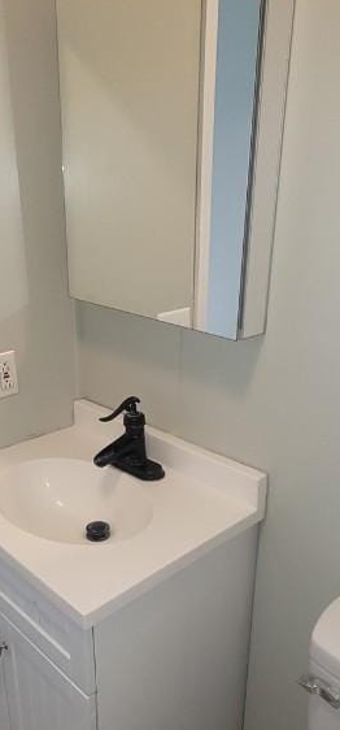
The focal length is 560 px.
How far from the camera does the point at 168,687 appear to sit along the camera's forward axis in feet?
3.51

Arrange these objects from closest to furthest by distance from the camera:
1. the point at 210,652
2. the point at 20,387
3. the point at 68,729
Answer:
the point at 68,729
the point at 210,652
the point at 20,387

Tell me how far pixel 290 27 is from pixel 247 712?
1480 mm

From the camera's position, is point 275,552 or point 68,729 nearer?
point 68,729

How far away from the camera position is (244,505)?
45.4 inches

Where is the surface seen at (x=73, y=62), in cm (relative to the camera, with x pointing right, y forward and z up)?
(-21, 125, 65)

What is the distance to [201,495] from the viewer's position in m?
1.18

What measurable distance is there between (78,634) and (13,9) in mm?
1219

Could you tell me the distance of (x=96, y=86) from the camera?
1222 millimetres

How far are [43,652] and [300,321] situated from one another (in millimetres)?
773

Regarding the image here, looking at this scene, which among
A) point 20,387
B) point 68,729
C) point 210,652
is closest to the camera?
point 68,729

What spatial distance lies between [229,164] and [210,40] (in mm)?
209

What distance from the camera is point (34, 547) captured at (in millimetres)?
984

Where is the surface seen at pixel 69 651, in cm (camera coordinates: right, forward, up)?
(-17, 92, -49)

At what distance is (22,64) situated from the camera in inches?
48.1

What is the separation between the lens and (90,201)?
1.31 metres

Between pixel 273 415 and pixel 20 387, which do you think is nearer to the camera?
pixel 273 415

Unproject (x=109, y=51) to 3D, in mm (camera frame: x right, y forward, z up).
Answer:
(-124, 1182, 636)

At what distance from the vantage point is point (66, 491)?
52.3 inches

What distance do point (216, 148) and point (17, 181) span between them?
1.59 ft

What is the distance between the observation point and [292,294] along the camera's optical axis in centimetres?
103

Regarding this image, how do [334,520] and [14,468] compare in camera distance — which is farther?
[14,468]

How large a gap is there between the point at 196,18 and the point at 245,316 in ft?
1.72
